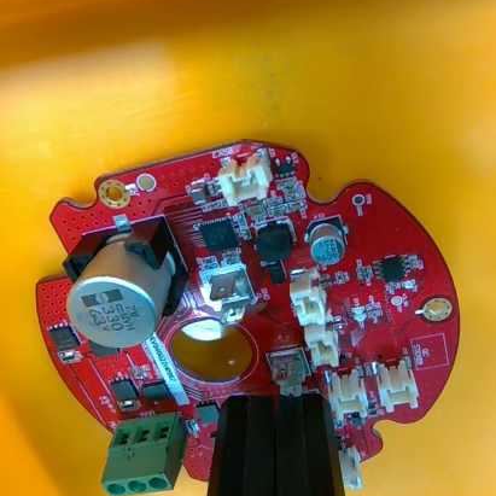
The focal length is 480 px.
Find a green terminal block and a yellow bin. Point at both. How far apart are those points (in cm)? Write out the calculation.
Green terminal block: pixel (144, 454), depth: about 10.8 cm
Yellow bin: pixel (457, 28), depth: about 9.3 cm
Offset across the image: about 11.4 cm
Depth offset = 10.8 - 9.3 = 1.5 cm
Distance = sqrt(offset across the image^2 + depth offset^2) = sqrt(11.4^2 + 1.5^2) = 11.5 cm
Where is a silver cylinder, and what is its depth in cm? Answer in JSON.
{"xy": [118, 293], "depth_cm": 8.1}
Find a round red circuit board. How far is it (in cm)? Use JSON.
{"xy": [363, 293], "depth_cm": 10.4}
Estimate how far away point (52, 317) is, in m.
0.103
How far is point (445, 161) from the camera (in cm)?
10.3
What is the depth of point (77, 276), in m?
0.091
